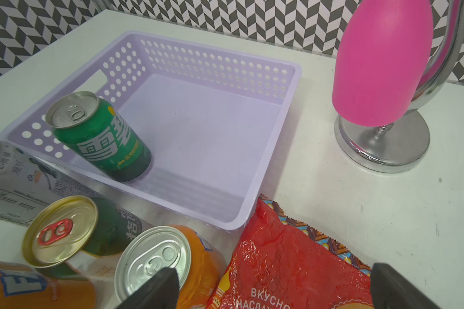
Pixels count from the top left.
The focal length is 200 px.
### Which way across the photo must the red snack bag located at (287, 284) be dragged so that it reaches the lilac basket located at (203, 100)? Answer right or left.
left

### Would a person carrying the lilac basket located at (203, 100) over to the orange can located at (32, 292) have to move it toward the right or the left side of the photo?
left

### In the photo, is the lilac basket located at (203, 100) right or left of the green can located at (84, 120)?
right

